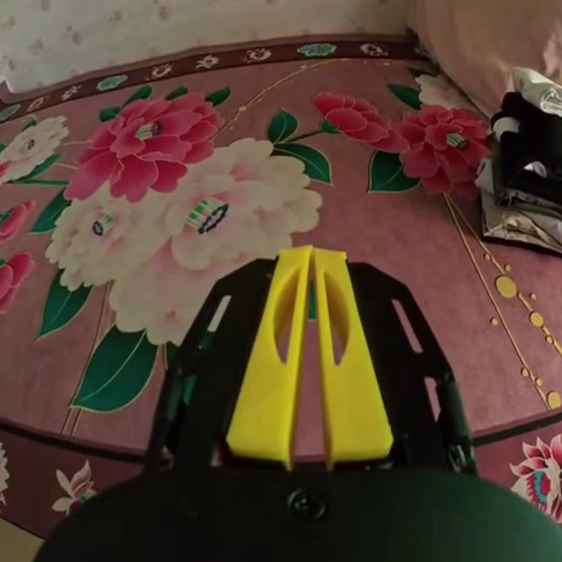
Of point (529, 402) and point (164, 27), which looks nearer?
point (529, 402)

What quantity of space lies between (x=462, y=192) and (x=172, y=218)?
0.742 meters

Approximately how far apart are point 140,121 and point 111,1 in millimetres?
841

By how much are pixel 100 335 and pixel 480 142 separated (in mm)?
1155

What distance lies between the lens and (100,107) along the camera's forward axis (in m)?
1.184

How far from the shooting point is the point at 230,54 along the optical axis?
4.272 feet

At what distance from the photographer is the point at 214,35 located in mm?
1337

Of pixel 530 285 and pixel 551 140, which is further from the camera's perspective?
pixel 530 285

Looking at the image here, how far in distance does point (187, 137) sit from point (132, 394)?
0.781 meters

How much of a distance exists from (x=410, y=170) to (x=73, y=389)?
94.5cm

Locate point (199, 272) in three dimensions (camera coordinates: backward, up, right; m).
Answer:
(-0.684, 0.016, -0.174)

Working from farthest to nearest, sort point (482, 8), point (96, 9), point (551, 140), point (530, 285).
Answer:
point (96, 9) → point (482, 8) → point (530, 285) → point (551, 140)

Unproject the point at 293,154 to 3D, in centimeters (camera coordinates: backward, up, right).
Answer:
(-86.6, 35.3, 3.2)

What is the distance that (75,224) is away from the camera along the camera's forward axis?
810 mm

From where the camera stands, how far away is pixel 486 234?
25.07 inches

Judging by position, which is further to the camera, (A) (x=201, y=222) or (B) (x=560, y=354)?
(A) (x=201, y=222)

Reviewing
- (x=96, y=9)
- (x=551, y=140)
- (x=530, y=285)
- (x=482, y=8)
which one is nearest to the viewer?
(x=551, y=140)

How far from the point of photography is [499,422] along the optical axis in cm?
45.5

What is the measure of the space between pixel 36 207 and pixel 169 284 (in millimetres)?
642

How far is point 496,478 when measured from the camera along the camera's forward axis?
40.8 centimetres

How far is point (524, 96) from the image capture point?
0.480m

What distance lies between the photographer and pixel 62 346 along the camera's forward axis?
61.5 centimetres

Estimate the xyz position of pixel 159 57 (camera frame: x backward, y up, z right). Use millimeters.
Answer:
(-1403, 1148, -665)
